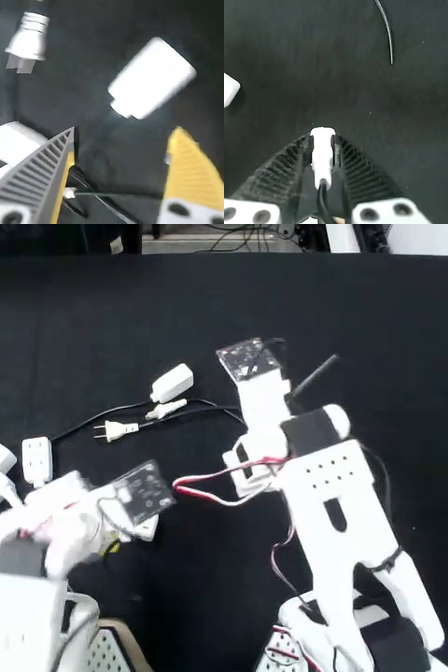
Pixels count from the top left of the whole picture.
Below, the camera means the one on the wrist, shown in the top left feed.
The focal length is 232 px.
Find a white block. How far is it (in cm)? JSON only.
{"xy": [13, 142], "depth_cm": 20.7}
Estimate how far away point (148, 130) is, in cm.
17.6
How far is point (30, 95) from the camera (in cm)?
21.5
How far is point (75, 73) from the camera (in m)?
0.193
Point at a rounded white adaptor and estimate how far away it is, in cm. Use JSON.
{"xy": [152, 79], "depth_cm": 15.9}
